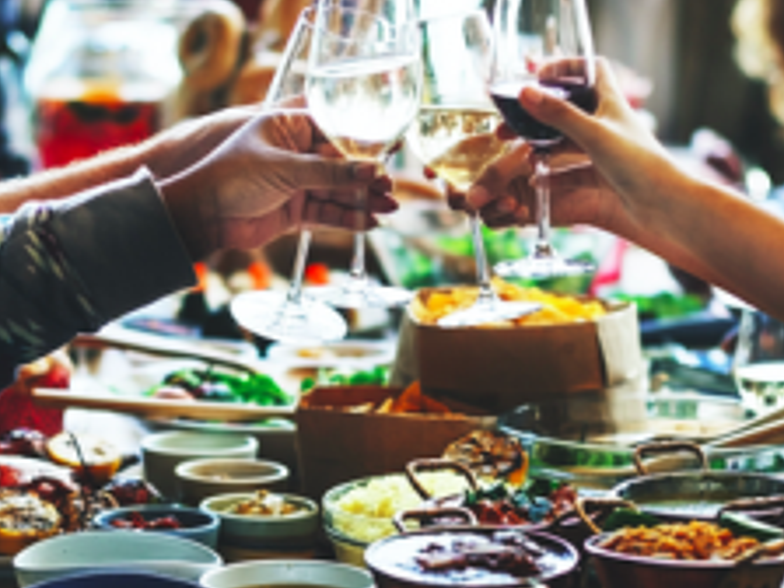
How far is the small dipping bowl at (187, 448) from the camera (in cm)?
241.8
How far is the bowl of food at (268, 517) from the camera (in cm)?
216.6
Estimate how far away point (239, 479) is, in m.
2.316
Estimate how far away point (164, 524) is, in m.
2.137
